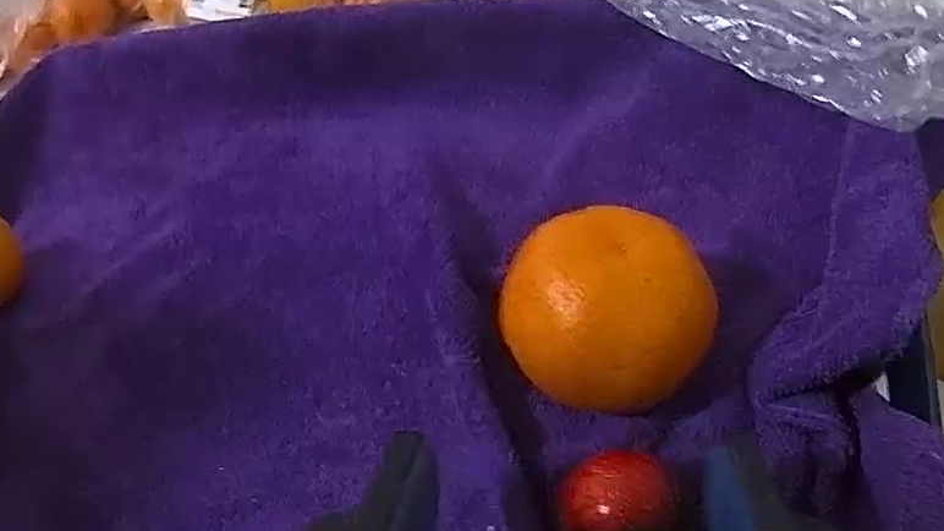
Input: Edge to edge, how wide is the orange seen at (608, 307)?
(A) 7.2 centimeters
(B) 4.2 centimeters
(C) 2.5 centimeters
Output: (B)
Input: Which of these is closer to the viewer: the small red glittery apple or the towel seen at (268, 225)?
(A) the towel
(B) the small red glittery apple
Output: (B)
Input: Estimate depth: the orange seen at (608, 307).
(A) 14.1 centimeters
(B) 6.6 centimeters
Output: (A)
